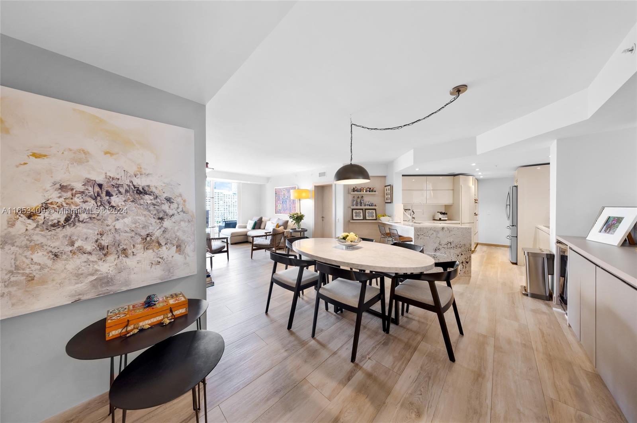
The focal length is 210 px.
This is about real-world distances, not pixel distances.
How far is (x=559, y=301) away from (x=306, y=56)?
4.12 m

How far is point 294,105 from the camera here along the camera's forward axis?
235 cm

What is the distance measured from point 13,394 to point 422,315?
3.23m

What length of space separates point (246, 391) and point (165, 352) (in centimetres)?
66

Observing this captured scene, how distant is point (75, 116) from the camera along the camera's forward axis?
1209 millimetres

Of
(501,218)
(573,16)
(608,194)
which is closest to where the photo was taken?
(573,16)

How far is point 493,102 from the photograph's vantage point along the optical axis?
2268mm

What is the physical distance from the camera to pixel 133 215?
1409 mm

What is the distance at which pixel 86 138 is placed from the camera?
1.24m

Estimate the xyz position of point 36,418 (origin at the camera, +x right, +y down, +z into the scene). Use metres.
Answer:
(-1.65, 1.21, 1.20)

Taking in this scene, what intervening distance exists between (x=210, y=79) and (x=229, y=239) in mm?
6145

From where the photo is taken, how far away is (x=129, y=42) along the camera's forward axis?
1135mm

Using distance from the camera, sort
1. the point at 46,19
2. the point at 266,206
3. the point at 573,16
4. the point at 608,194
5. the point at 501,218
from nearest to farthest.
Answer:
the point at 46,19, the point at 573,16, the point at 608,194, the point at 501,218, the point at 266,206

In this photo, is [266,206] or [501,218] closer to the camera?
[501,218]

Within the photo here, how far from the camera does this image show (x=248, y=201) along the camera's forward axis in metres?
8.23

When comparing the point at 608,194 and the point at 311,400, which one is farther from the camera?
the point at 608,194

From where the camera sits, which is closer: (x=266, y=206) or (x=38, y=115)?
(x=38, y=115)

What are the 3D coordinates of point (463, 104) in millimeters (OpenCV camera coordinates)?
(1645, -1212, 2336)

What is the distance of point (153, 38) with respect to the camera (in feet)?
3.64

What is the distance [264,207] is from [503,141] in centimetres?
733

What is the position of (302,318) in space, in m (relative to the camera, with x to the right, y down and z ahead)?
(-0.19, 1.24, 2.40)

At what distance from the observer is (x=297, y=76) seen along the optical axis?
180 cm

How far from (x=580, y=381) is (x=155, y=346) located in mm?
2990
